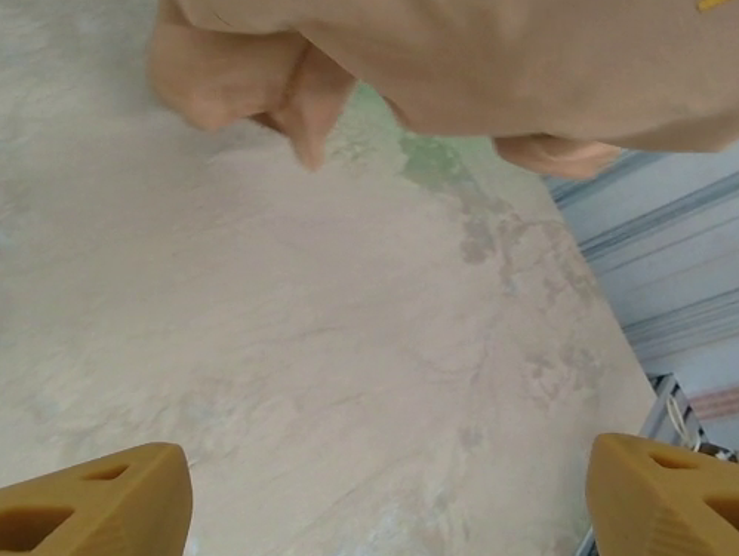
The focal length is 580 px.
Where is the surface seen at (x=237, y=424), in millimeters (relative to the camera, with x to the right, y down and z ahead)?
(-67, 74, 297)

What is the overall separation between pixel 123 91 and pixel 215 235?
3.78 inches

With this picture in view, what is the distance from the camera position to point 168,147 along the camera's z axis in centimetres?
32.9

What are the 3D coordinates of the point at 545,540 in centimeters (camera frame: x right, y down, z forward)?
(12.9, 19.1, 42.5)

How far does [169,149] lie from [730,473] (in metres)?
0.32

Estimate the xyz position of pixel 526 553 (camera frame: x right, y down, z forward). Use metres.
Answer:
(0.109, 0.191, 0.405)

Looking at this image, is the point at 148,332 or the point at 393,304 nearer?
the point at 148,332

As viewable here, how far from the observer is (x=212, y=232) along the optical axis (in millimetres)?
328

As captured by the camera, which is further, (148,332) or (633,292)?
(633,292)

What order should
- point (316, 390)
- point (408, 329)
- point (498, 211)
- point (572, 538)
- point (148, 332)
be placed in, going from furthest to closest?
point (498, 211) → point (572, 538) → point (408, 329) → point (316, 390) → point (148, 332)

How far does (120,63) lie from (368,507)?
0.29m

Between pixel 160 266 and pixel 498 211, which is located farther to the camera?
pixel 498 211

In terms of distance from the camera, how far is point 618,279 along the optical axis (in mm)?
700

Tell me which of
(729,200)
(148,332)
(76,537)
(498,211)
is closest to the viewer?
(76,537)

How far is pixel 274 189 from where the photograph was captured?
0.37m

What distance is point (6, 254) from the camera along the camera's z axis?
0.25 metres

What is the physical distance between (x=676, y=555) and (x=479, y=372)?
1.246 ft

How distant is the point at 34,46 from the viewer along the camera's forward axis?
29.7cm

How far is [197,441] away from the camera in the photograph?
280 millimetres

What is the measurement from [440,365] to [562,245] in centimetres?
27.7

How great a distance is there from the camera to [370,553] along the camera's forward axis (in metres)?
0.32

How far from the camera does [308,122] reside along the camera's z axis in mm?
289

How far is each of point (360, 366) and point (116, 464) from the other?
0.28 meters
